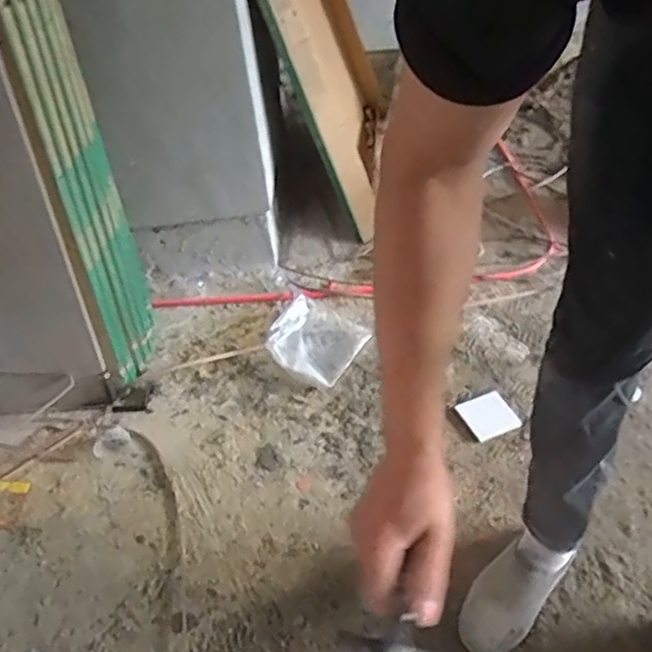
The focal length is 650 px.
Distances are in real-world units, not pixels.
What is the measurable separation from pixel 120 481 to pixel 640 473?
1.02 metres

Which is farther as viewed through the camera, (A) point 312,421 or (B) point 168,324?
(B) point 168,324

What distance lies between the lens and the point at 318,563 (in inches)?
44.65

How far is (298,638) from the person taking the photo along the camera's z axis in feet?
3.40

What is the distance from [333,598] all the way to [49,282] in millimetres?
846

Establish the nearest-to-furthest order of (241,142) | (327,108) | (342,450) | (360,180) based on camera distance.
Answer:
(342,450)
(241,142)
(327,108)
(360,180)

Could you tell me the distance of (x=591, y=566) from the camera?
1.10 metres

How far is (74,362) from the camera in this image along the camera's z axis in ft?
4.73

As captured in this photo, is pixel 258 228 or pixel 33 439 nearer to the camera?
pixel 33 439

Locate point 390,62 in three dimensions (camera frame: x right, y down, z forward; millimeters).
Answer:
(262, -1071, 2639)

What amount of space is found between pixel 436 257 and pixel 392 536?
240 millimetres

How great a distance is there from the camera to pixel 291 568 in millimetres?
1129

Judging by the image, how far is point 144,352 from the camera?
1555 millimetres

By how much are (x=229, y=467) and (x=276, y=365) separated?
0.959 feet

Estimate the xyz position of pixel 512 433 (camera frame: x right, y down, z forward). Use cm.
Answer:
(38.4, 22.1, 133.5)

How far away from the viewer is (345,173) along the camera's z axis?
2.34 m

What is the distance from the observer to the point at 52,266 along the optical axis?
133.4 cm

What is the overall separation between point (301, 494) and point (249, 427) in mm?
211

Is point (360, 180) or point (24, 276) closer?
point (24, 276)

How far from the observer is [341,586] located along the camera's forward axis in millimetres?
1102

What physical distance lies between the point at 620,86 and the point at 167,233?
1.32m

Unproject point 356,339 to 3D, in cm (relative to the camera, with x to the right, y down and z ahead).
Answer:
(7.3, 3.4, 157.4)

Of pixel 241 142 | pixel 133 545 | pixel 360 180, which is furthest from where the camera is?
pixel 360 180
